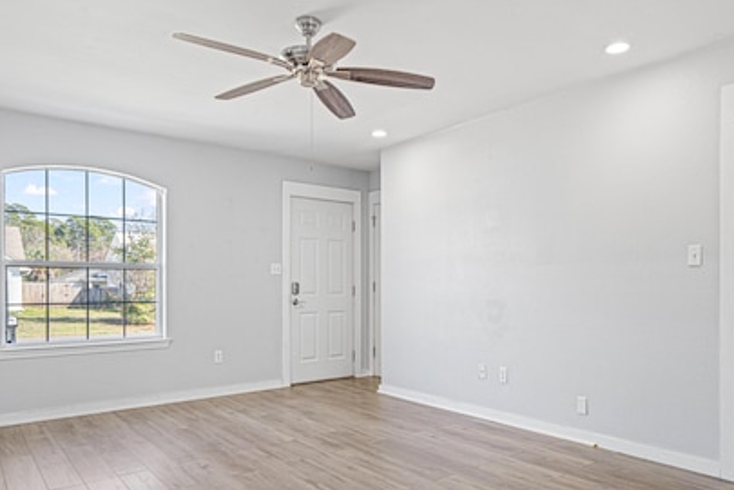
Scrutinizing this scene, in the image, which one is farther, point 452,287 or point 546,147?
point 452,287

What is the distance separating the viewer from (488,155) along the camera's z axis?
15.0 feet

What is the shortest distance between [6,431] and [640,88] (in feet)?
17.5

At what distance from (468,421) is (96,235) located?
373 centimetres

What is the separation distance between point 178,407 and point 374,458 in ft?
7.95

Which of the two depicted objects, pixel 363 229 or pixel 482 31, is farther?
pixel 363 229

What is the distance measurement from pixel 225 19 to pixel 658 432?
3509 millimetres

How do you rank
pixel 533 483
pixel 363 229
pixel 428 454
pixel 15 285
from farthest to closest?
pixel 363 229
pixel 15 285
pixel 428 454
pixel 533 483

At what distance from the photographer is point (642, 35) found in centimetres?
299

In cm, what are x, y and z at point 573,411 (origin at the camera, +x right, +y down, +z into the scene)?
(151, 121, 376)

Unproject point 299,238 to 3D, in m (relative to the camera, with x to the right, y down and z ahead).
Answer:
(-0.74, -0.06, 6.34)

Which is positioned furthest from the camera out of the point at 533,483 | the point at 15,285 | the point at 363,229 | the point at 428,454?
the point at 363,229

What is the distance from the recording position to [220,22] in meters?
3.03

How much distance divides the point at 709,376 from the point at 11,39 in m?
4.48

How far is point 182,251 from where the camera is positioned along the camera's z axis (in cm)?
556

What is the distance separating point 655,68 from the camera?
3.38 meters

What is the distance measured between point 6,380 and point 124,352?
88cm

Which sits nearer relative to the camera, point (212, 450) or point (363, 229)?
point (212, 450)

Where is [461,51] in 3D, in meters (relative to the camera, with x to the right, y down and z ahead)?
(0.58, -1.16, 3.31)

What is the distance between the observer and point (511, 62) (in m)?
3.45

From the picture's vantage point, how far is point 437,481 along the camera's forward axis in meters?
3.09

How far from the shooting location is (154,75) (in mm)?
3863

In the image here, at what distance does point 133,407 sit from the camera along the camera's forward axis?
17.0 ft
